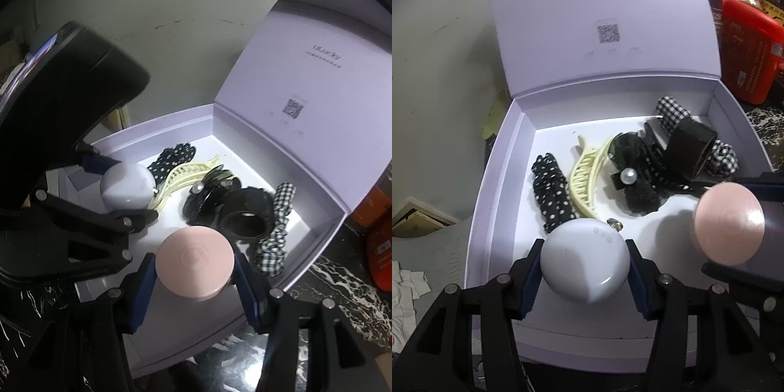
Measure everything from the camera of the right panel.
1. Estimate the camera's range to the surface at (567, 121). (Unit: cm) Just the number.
20.1
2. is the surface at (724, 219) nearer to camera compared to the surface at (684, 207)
Yes.
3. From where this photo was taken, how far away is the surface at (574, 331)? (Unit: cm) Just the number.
12.2
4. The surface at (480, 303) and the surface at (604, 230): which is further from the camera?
surface at (604, 230)
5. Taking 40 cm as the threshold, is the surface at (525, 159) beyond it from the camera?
No.
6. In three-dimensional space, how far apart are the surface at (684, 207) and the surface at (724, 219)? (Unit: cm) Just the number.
6.1
